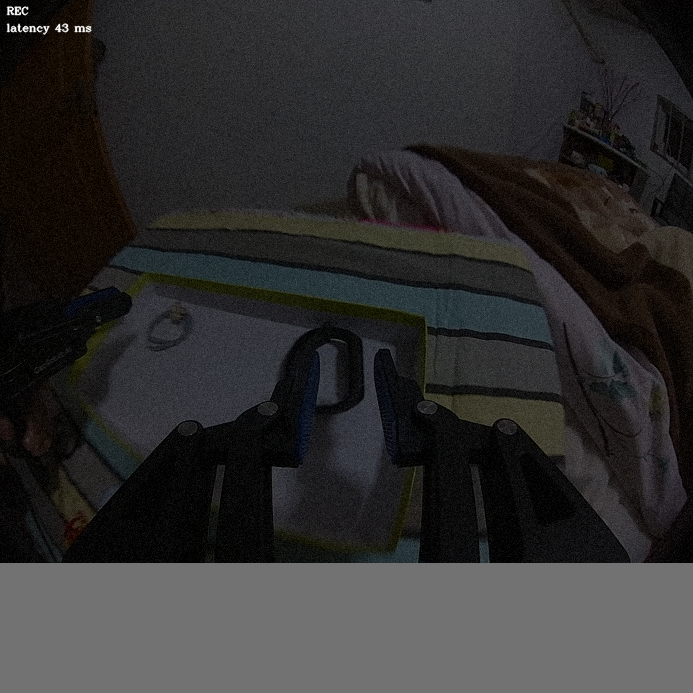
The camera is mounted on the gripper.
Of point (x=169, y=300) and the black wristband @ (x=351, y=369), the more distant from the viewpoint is point (x=169, y=300).
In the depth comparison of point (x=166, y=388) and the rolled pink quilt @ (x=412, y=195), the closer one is point (x=166, y=388).
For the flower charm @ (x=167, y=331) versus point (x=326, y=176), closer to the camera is the flower charm @ (x=167, y=331).
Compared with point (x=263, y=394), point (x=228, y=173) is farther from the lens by 88 cm.
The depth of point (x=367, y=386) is 18 cm.
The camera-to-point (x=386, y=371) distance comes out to 10 cm.
